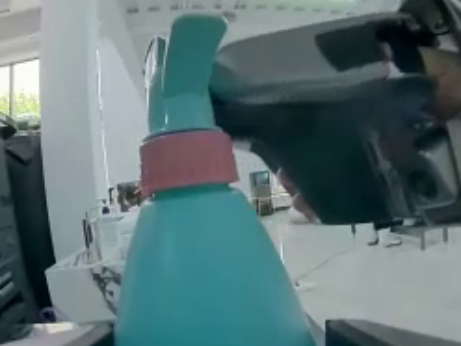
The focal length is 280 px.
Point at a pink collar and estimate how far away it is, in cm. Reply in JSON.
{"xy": [184, 164], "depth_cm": 10.3}
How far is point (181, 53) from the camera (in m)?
0.104
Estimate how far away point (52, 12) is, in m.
1.093
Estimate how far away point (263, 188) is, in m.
6.147
